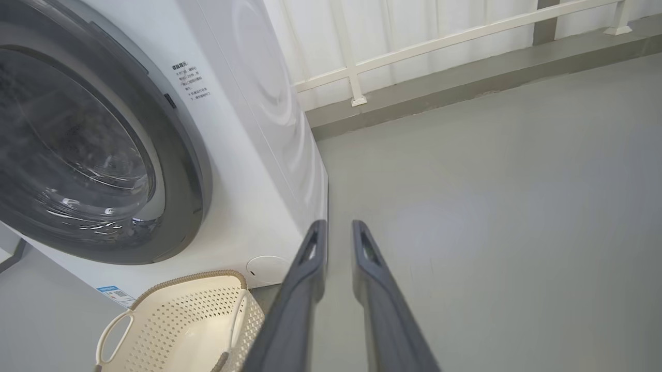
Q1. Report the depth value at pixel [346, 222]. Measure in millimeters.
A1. 672 millimeters or so.

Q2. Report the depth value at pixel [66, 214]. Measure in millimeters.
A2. 437 millimeters or so.

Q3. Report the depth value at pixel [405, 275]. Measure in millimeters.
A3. 508 millimeters or so.

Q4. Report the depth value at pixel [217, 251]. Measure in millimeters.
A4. 502 millimeters or so.

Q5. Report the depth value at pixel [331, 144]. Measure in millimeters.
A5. 1032 millimeters or so.

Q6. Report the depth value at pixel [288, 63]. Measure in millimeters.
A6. 1031 millimeters or so.

